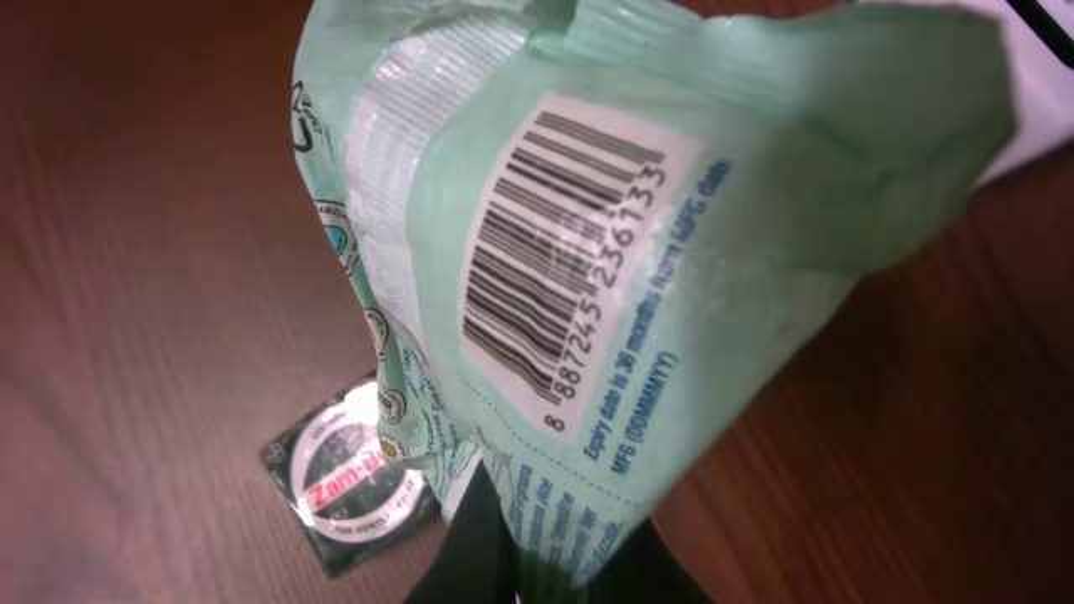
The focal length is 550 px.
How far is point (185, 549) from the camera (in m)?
0.243
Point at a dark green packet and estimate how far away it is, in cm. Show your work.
Position in the image: (359, 500)
Opposite edges: (312, 412), (389, 546)
Size in pixels = sqrt((389 - 312)^2 + (546 - 412)^2) = 155 px
Real size: about 6.2 cm
Depth = focal length * real size / size in pixels = 550 * 6.2 / 155 = 22.0 cm
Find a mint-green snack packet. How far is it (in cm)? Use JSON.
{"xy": [621, 177], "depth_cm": 5.6}
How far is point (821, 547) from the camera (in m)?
0.225
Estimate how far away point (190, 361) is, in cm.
25.6
